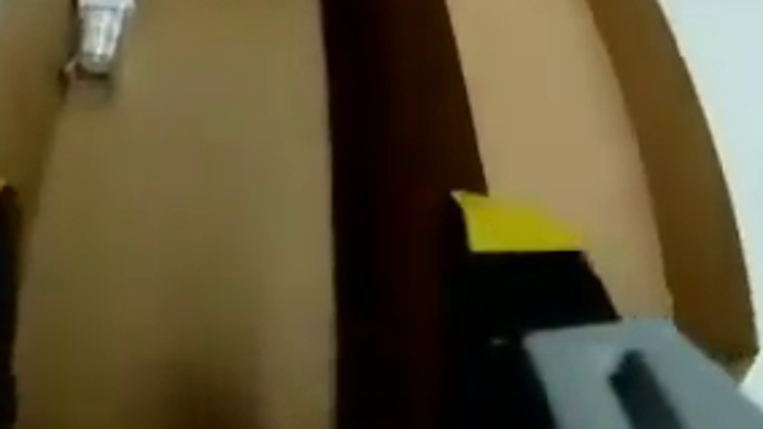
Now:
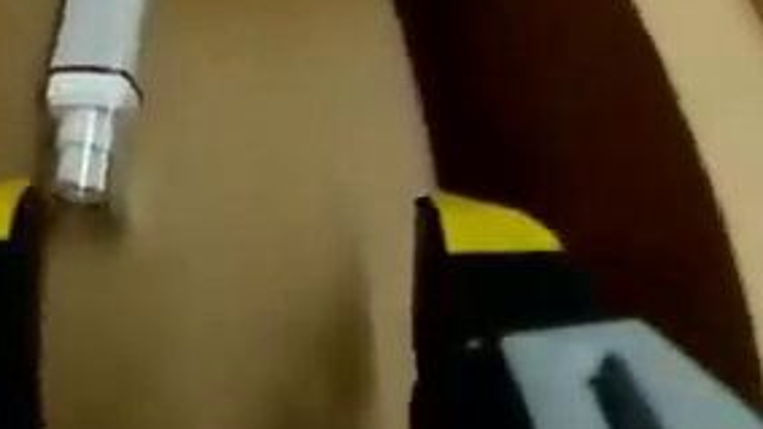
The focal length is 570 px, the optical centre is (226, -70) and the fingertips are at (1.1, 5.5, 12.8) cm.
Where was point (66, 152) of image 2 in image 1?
[88, 35]
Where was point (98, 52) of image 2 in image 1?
out of view
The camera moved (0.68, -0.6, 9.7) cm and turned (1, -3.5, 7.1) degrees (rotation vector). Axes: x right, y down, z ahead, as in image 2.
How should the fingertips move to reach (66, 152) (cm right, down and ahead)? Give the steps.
Match in image 1: (88, 35)
Lens distortion: too large to triangulate
Depth ~ 15.4 cm
Right of the camera ~ -4.7 cm
Down from the camera ~ 6.5 cm
From the fingertips = (right, down, depth) - fingertips = (-4.7, 6.5, 15.4) - (1.1, 5.5, 12.8) = (-5.8, 1.0, 2.6) cm
Between the fingers? no
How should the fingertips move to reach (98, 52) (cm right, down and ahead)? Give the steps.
Match in image 1: out of view, so can't triangulate
Depth ~ 17.4 cm
Right of the camera ~ -4.0 cm
Down from the camera ~ 3.9 cm
From the fingertips = (right, down, depth) - fingertips = (-4.0, 3.9, 17.4) - (1.1, 5.5, 12.8) = (-5.1, -1.6, 4.6) cm
Between the fingers? no
